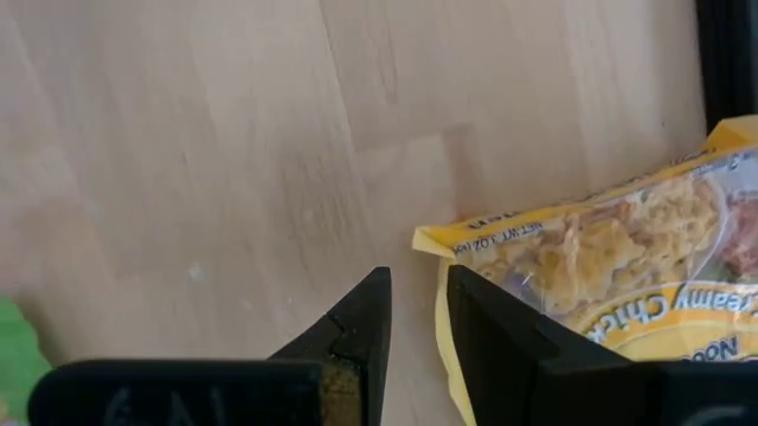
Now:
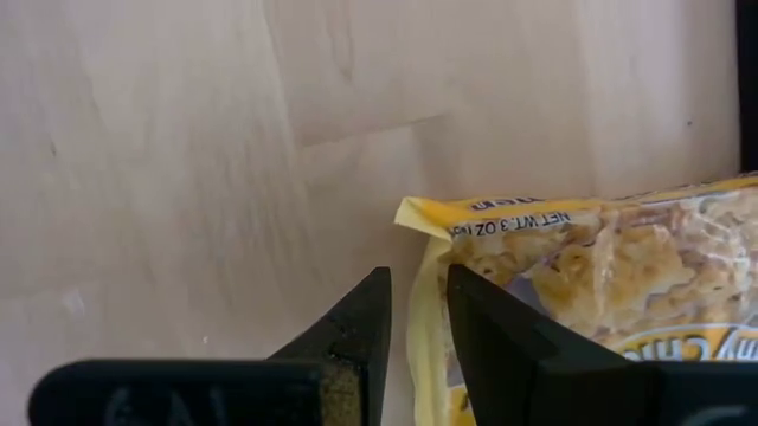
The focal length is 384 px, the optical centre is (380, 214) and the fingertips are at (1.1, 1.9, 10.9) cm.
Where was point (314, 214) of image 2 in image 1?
[370, 205]
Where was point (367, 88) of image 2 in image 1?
[408, 105]
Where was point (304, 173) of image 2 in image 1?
[362, 173]
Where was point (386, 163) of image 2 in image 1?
[423, 165]
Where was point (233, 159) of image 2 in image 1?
[310, 162]
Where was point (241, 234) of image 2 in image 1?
[316, 220]
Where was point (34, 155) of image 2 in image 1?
[170, 163]
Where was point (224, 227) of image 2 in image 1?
[303, 215]
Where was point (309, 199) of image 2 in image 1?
[367, 193]
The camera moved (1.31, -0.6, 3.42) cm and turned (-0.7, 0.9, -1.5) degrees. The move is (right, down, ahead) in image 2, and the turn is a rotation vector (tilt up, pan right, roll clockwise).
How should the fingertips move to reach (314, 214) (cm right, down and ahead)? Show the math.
Match in image 1: (370, 205)
Lens distortion: small
With the camera's turn undone = (370, 205) rotated by (0.7, -0.9, 1.5) degrees = (364, 200)
Disparity in x = 364 − 314 = 50 px
Pixels from centre = 364 − 380 = -16 px
Depth = (focal length × move right − pixels from centre × move ahead) ÷ disparity = (384 × 1.31 − (-16) × 3.42) ÷ 50 = (503.04 − (-54.72)) ÷ 50 = 557.76 ÷ 50 = 11.2 cm
Right of the camera = (x − centre x) × depth ÷ focal length = (314 − 380) × 11.2 ÷ 384 = -1.9 cm
Down from the camera = (y − centre y) × depth ÷ focal length = (214 − 214) × 11.2 ÷ 384 = 0.0 cm
Offset = (right, down, depth) − fingertips = (-1.9, 0.0, 11.2) − (1.1, 1.9, 10.9) = (-3.0, -1.9, 0.3) cm
Between the fingers? maybe
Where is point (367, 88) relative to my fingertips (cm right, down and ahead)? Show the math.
Match in image 1: (408, 105)
Lens distortion: small
With the camera's turn undone = (408, 105) rotated by (0.7, -0.9, 1.5) degrees = (405, 101)
Disparity in x = 405 − 367 = 38 px
Pixels from centre = 405 − 380 = 25 px
Depth = (focal length × move right − pixels from centre × move ahead) ÷ disparity = (384 × 1.31 − 25 × 3.42) ÷ 38 = (503.04 − 85.5) ÷ 38 = 417.54 ÷ 38 = 11.0 cm
Right of the camera = (x − centre x) × depth ÷ focal length = (367 − 380) × 11.0 ÷ 384 = -0.4 cm
Down from the camera = (y − centre y) × depth ÷ focal length = (88 − 214) × 11.0 ÷ 384 = -3.6 cm
Offset = (right, down, depth) − fingertips = (-0.4, -3.6, 11.0) − (1.1, 1.9, 10.9) = (-1.5, -5.5, 0.1) cm
Between the fingers? no
